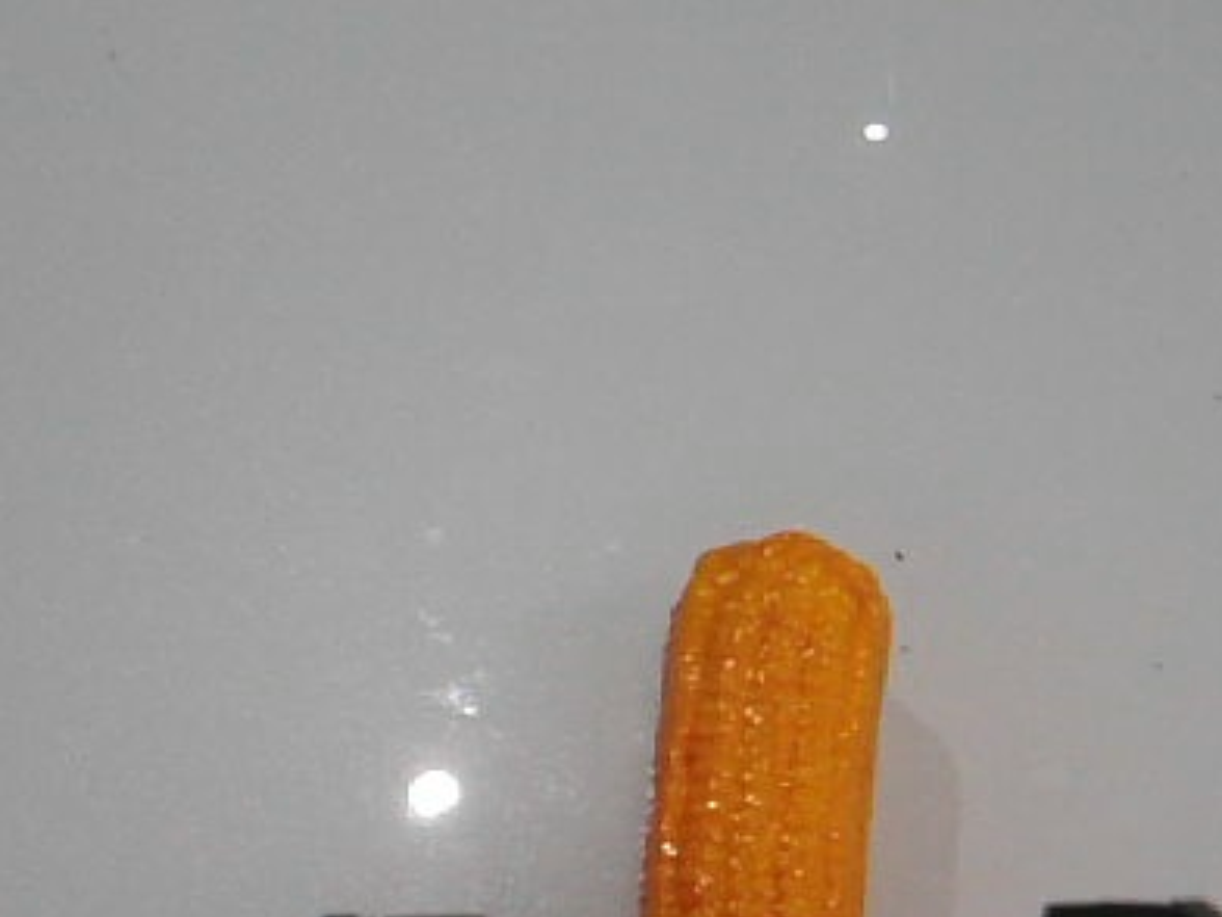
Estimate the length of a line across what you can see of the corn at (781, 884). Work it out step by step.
Real span ≈ 3.9 cm
Edges: (647, 873), (861, 892)
Span in pixels = √((861 - 647)² + (892 - 873)²) = 215 px
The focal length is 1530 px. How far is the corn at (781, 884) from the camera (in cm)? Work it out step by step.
Distance from the camera = focal length × real span / span in pixels = 1530 × 3.9 / 215 = 27.8 cm
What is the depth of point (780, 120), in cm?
46.9
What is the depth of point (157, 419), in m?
0.41
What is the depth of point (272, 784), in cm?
34.1
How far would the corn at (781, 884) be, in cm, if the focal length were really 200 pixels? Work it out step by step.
Distance from the camera = focal length × real span / span in pixels = 200 × 3.9 / 215 = 3.6 cm
